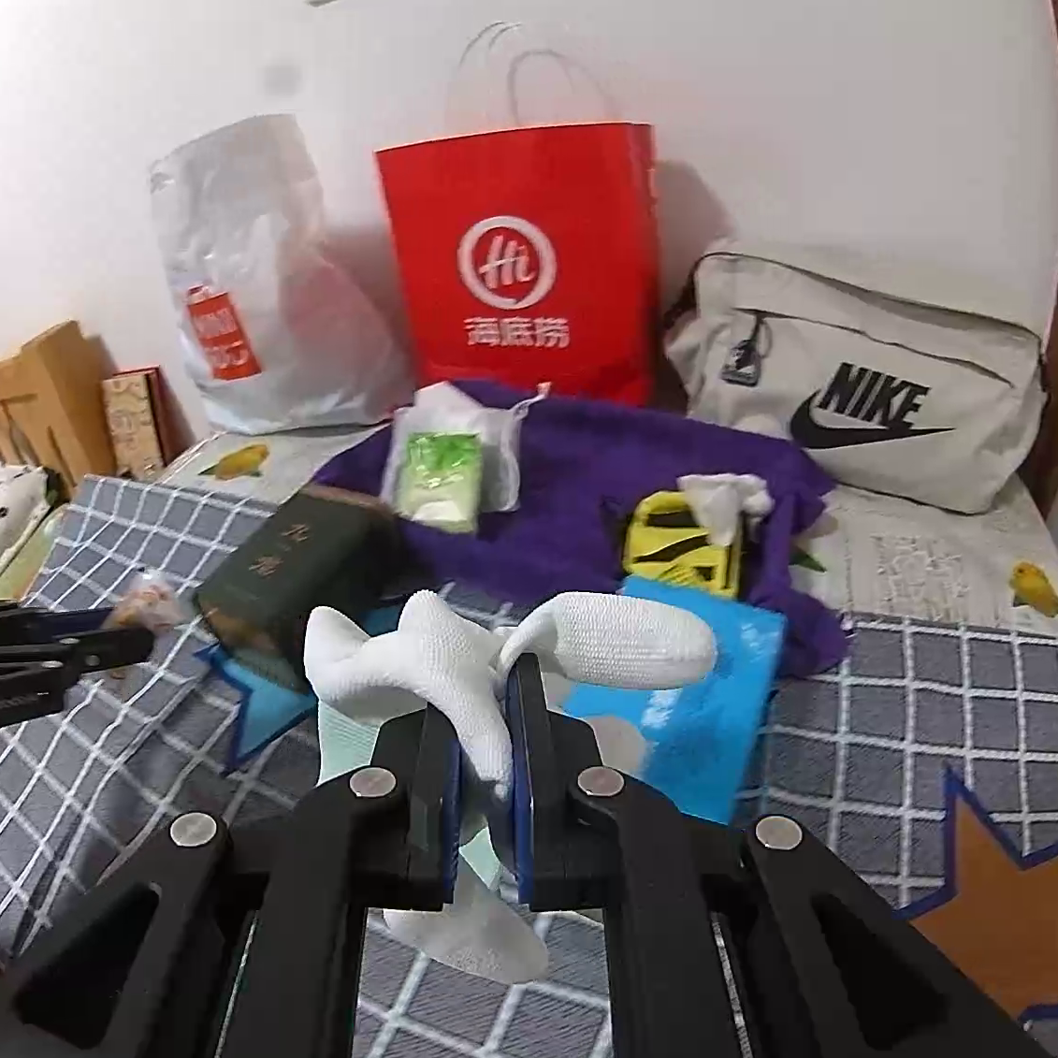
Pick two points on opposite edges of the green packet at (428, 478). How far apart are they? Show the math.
Real size: about 6.0 cm
Endpoints: (399, 476), (480, 484)
Size in pixels = sqrt((480 - 399)^2 + (484 - 476)^2) = 81 px
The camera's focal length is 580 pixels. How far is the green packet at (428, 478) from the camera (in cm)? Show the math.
Distance = focal length * real size / size in pixels = 580 * 6.0 / 81 = 43.0 cm
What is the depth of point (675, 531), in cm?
36.6
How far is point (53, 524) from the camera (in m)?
0.97
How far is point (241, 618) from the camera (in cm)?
29.6
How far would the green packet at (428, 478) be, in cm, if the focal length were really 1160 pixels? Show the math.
Distance = focal length * real size / size in pixels = 1160 * 6.0 / 81 = 85.9 cm
